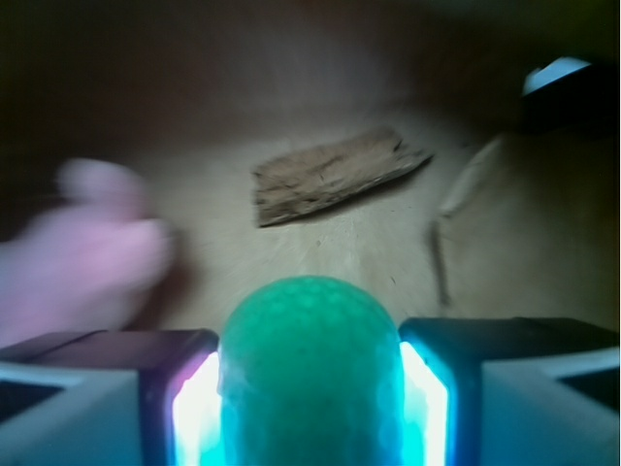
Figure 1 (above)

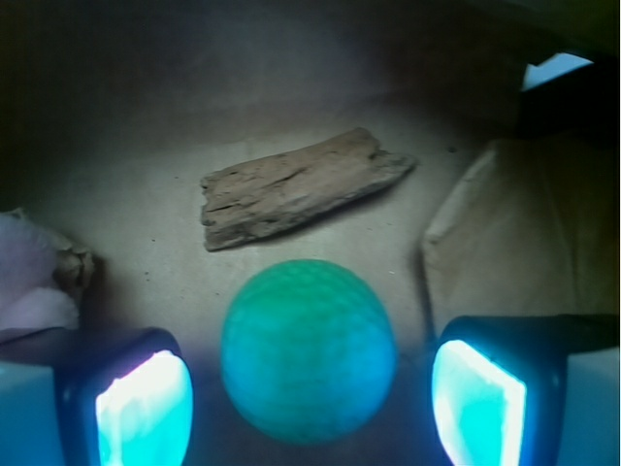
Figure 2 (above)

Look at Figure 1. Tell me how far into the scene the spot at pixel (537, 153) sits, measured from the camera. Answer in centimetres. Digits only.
11.1

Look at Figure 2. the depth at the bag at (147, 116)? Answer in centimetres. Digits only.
9.3

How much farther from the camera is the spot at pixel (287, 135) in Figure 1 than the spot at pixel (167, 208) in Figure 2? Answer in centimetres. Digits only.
2.2

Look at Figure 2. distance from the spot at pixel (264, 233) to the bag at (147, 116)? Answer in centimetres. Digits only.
5.0

